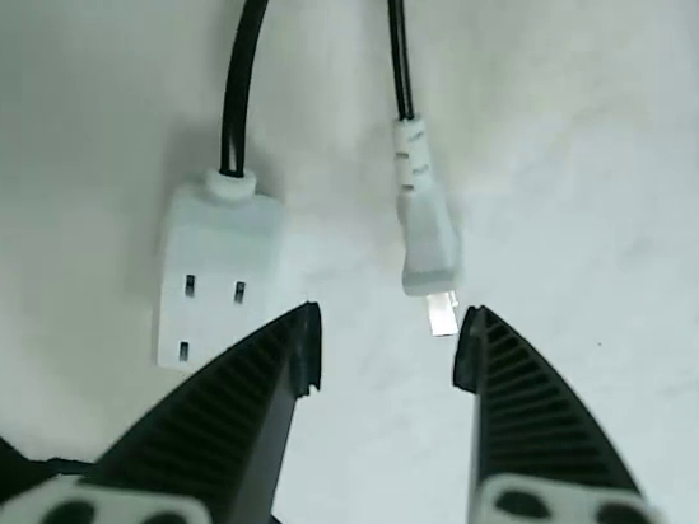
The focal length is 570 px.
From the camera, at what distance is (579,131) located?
0.126 m

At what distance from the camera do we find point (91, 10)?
0.124 metres

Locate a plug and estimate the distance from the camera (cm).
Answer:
[428,248], 14.6 cm

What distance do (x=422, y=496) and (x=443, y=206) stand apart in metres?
0.127

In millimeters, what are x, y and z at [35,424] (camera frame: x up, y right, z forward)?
(-61, -117, 218)

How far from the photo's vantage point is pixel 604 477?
0.080m

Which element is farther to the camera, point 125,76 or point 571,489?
point 125,76

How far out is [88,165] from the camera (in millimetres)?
147

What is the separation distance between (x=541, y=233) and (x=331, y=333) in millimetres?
68

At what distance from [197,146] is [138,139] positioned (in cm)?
1.5

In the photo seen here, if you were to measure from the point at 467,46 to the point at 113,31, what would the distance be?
0.251 feet

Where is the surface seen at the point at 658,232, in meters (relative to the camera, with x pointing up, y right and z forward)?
(0.007, 0.075, 0.139)

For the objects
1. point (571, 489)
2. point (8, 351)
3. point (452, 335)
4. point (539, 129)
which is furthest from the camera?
point (8, 351)

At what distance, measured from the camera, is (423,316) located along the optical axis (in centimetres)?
16.4

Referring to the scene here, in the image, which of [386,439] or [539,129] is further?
[386,439]

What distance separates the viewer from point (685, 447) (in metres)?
0.183

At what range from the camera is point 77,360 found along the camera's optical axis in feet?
0.636

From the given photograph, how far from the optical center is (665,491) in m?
0.198
